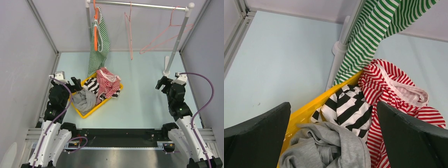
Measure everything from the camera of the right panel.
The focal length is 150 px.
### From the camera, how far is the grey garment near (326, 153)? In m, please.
0.317 m

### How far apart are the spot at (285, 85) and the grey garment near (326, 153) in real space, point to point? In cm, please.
21.5 cm

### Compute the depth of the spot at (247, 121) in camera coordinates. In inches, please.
3.6 in

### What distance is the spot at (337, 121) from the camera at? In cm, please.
37.2 cm

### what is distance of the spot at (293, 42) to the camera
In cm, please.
51.2 cm

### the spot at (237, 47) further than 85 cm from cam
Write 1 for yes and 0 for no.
0

